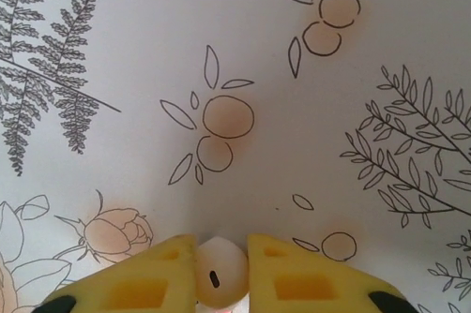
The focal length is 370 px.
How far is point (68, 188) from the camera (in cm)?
10.0
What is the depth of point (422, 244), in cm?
8.9
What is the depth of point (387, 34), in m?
0.085
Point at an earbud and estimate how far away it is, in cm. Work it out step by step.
Pixel: (222, 263)
Endpoints: (222, 238), (222, 307)
Size in pixels = 307 − 238 = 69 px
Actual size ≈ 1.6 cm
Depth = focal length × actual size / size in pixels = 370 × 1.6 / 69 = 8.6 cm
